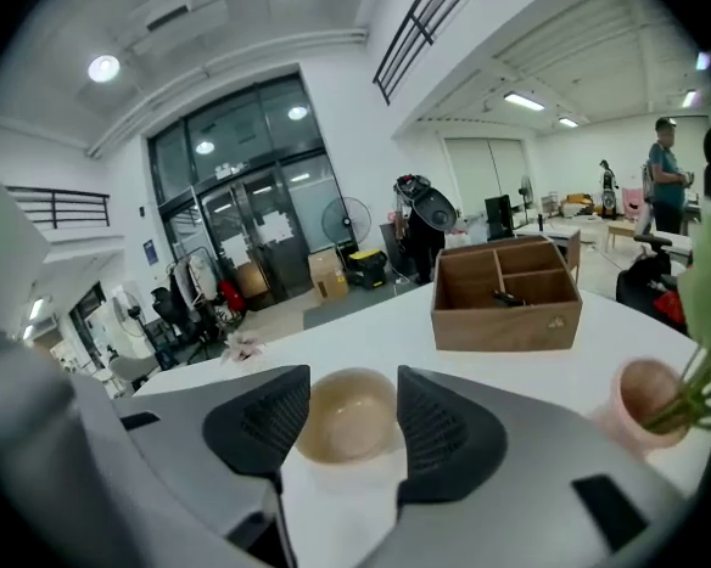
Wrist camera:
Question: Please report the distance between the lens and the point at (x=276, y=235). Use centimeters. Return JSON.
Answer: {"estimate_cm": 335.7}

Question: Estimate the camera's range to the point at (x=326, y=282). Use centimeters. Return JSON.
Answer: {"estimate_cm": 283.8}

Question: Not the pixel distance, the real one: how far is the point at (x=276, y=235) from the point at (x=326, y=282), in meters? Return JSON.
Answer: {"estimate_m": 1.516}

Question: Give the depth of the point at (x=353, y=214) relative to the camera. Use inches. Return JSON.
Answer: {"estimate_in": 130.0}

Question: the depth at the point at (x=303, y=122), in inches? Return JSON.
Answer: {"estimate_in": 117.0}

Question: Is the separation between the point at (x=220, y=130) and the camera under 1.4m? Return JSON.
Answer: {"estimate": false}

